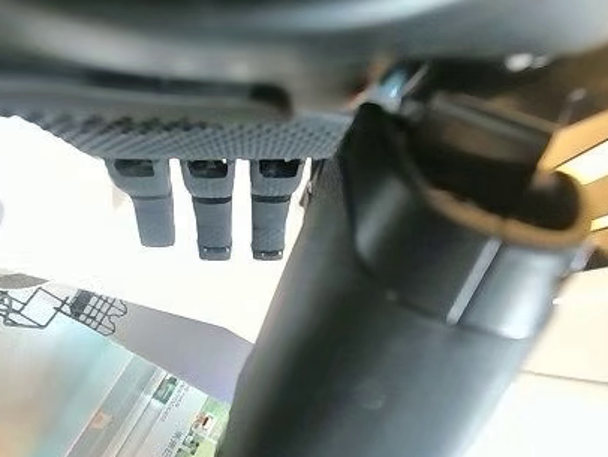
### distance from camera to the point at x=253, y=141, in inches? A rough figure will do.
3 inches

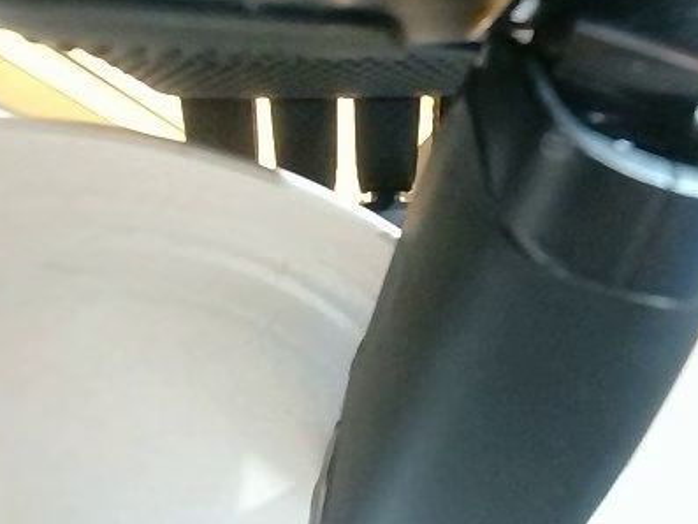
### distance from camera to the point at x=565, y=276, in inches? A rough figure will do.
2 inches

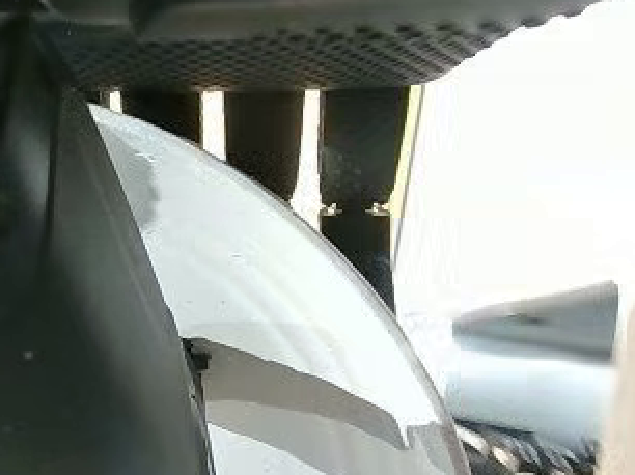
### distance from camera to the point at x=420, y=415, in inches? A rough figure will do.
4 inches

